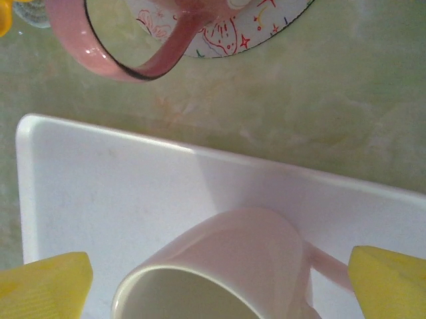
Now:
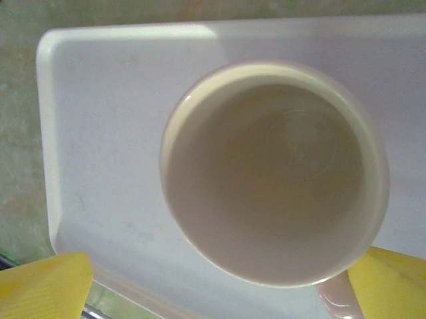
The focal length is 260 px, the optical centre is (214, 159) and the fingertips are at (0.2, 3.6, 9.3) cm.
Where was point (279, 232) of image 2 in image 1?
out of view
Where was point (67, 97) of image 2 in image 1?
[46, 174]
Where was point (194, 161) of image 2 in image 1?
out of view
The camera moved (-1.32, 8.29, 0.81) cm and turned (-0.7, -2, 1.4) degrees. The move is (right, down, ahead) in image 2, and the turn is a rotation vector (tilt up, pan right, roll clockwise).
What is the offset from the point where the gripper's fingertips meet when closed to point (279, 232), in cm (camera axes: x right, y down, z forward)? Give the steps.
Same point in image 1: out of view, so can't triangulate
Depth by eye: about 12.3 cm
Right of the camera = (x - centre x) * depth / focal length = (279 - 214) * 12.3 / 260 = 3.1 cm
Down from the camera = (y - centre y) * depth / focal length = (232 - 159) * 12.3 / 260 = 3.5 cm
From the fingertips = (right, down, depth) - fingertips = (3.1, 3.5, 12.3) - (0.2, 3.6, 9.3) = (2.9, -0.1, 3.0) cm
Between the fingers? no
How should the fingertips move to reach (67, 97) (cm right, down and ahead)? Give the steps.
Same point in image 1: (46, 174)
Lens distortion: small
With the camera's turn undone = (46, 174) rotated by (0.7, 2, -1.4) degrees = (59, 174)
Parallax in y = 174 - 97 = 77 px
Pixels from centre = 174 - 159 = 15 px
Depth = (focal length * move down - pixels from centre * move ahead) / parallax = (260 * 8.29 - 15 * 0.81) / 77 = (2155.4 - 12.15) / 77 = 2143.25 / 77 = 27.8 cm
Right of the camera: about -15.9 cm
Down from the camera: about -6.8 cm
From the fingertips = (right, down, depth) - fingertips = (-15.9, -6.8, 27.8) - (0.2, 3.6, 9.3) = (-16.1, -10.4, 18.5) cm
Between the fingers? no
